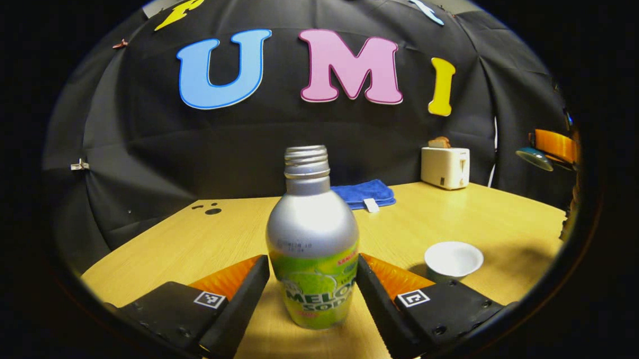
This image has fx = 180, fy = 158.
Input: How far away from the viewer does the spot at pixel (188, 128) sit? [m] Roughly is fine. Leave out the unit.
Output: 0.42
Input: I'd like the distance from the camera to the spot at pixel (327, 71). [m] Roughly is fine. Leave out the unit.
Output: 0.43
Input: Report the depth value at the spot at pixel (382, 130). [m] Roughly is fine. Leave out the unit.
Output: 0.52
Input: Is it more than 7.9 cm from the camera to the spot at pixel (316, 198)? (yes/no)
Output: yes
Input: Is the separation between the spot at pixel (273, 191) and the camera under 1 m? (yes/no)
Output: yes
